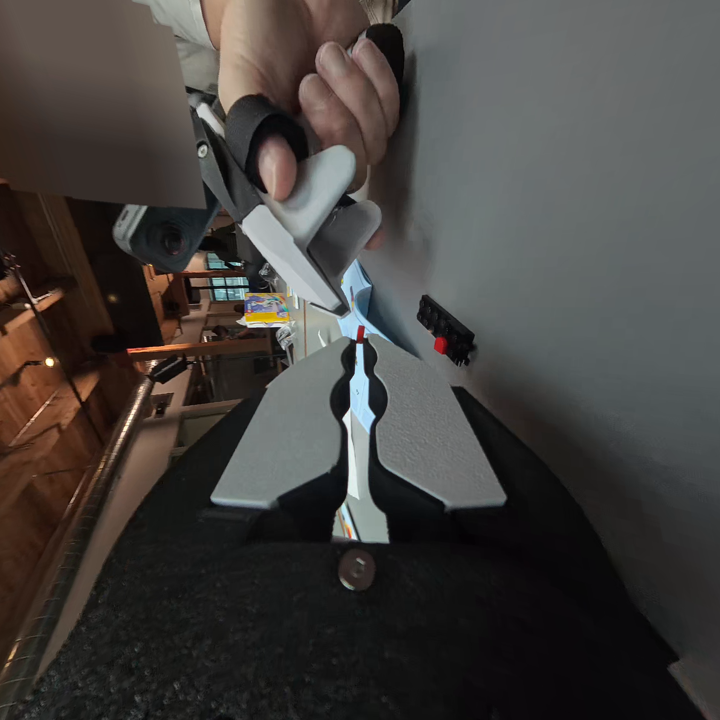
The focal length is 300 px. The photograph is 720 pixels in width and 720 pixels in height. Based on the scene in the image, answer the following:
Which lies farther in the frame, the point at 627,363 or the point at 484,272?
the point at 484,272

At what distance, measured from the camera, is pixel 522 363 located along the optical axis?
0.386 ft

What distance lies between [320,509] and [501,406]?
3.63 inches

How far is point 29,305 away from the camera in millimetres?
3323

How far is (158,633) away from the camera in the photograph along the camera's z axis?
4.2 cm

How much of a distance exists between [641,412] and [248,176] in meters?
0.169

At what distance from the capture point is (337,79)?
0.150 metres

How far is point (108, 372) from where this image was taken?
4.887 metres

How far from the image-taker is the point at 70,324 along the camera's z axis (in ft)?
14.386

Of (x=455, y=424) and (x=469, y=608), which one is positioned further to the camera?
(x=455, y=424)

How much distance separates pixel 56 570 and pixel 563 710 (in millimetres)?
4120

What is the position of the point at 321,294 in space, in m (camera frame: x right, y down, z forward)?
(-0.017, -0.030, 0.137)

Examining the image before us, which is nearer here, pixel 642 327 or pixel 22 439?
pixel 642 327

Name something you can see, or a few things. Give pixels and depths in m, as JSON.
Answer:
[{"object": "black studded plate", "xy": [444, 330], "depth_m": 0.154}, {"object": "grey table", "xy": [585, 232], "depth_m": 0.091}]

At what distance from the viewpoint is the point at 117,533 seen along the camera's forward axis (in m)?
3.746

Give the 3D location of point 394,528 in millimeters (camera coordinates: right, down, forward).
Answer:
(28, 134, 242)

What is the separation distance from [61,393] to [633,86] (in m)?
5.622

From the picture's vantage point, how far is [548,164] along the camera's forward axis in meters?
0.100
